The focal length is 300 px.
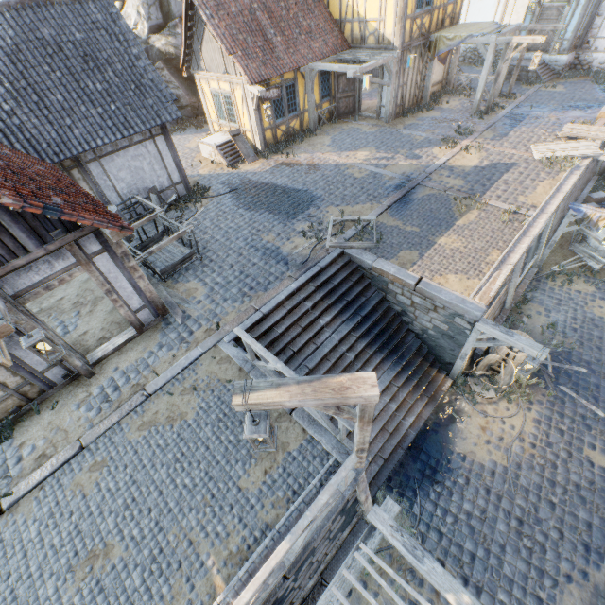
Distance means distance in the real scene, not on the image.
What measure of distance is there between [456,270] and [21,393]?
10685 mm

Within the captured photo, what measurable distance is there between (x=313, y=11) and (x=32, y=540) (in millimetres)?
20546

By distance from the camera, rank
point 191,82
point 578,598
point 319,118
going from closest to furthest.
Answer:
point 578,598, point 319,118, point 191,82

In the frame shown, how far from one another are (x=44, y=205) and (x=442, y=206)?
10.6m

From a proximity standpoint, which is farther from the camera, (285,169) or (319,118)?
(319,118)

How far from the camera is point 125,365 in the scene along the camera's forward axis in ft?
23.7

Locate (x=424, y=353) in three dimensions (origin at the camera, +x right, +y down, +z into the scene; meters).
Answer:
(3.76, 1.55, 9.28)

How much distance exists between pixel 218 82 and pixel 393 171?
8.95m

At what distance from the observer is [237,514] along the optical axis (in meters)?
4.99

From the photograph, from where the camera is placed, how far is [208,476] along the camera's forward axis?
5.42m

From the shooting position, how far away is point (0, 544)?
505 cm

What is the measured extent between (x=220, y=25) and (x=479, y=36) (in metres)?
11.3

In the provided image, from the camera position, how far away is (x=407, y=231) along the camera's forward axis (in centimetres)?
962

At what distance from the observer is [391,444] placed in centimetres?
816

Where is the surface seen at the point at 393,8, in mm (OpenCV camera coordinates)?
(3892, -12523, 12906)

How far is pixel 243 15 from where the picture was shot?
1238cm

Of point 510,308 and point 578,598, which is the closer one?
point 578,598

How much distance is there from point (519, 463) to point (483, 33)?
17973 millimetres

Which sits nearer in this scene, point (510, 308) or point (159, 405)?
point (159, 405)

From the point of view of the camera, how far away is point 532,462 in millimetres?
7867

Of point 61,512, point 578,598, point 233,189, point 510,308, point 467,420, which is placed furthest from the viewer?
point 233,189

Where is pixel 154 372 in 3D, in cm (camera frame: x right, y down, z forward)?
(-328, 156, 671)

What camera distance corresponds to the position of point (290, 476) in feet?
17.3
